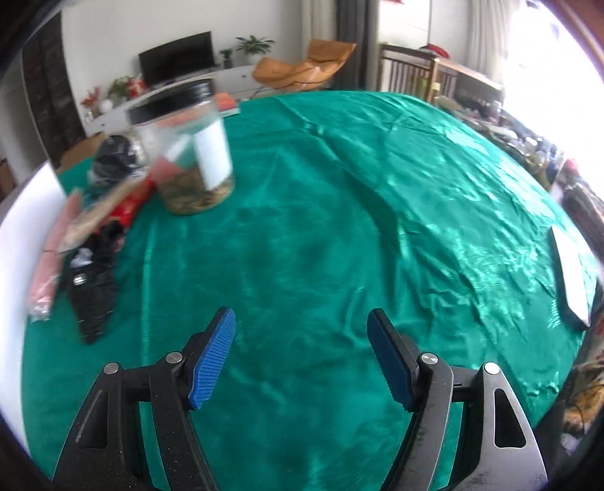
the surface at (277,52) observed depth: 2016mm
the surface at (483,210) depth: 219mm
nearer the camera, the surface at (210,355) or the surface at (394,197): the surface at (210,355)
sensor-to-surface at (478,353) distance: 121mm
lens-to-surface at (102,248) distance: 166mm
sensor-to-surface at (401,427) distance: 100mm
